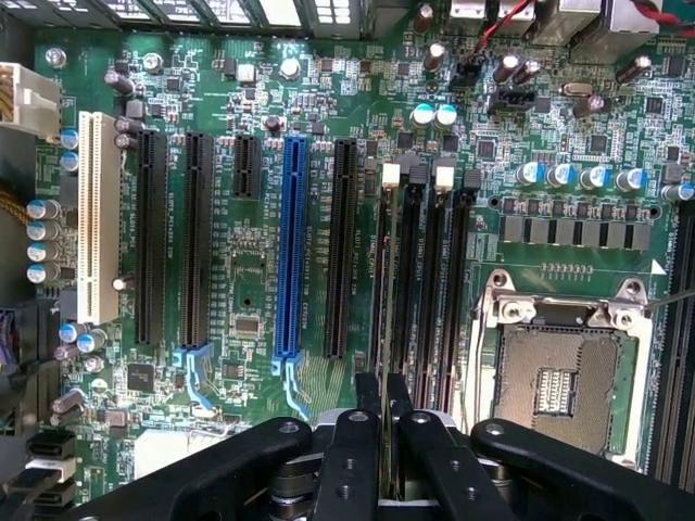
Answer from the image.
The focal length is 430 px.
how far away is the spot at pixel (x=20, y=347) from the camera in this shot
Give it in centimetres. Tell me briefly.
About 16.7 centimeters from the camera.

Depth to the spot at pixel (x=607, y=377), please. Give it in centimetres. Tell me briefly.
That's 18.1 centimeters.

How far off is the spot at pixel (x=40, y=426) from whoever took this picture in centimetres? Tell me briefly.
The depth is 19.3 centimeters.

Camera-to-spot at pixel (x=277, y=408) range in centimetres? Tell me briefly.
Approximately 19.0 centimeters.

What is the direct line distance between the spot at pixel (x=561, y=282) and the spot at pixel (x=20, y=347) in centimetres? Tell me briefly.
Close to 22.2 centimeters.

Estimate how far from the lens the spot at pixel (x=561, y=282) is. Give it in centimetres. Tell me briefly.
Maybe 18.0 centimeters.

